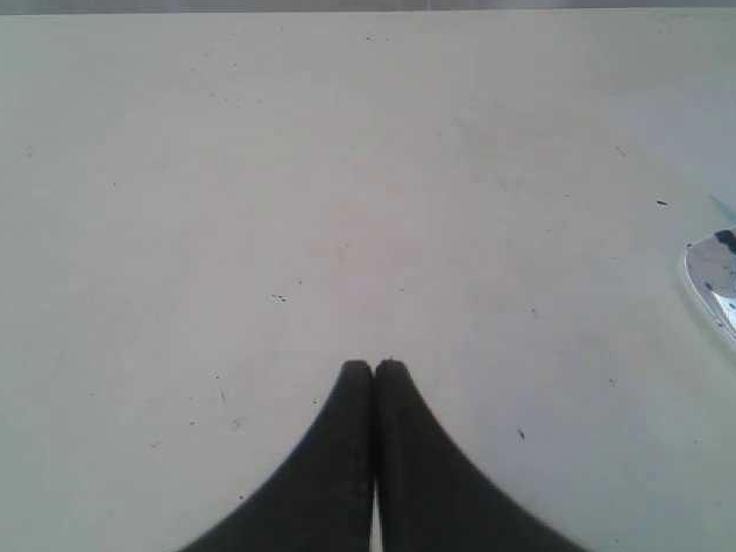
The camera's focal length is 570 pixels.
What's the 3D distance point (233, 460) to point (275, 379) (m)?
About 0.044 meters, straight-line.
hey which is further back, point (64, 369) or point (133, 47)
That's point (133, 47).
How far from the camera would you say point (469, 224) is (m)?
About 0.376 meters from the camera.
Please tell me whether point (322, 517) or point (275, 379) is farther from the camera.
point (275, 379)
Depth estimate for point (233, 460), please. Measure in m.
It's 0.261 meters away.
